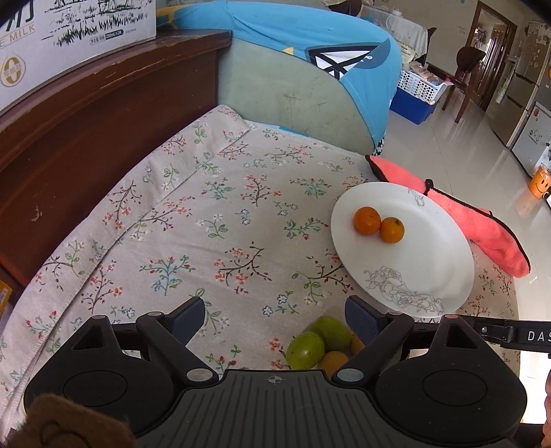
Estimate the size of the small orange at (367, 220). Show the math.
Actual size ≈ 3.2 cm
Edge pixels: (354, 227), (379, 214)
Size in pixels = √((379 − 354)² + (227 − 214)²) = 28 px
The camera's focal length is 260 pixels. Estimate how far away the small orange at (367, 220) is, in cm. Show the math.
Depth = focal length × actual size ÷ size in pixels = 260 × 3.2 ÷ 28 = 29.7 cm
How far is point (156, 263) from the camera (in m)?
0.241
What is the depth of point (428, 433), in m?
0.035
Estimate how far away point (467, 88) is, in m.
1.496
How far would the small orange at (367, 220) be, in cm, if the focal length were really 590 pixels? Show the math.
Depth = focal length × actual size ÷ size in pixels = 590 × 3.2 ÷ 28 = 67.4 cm
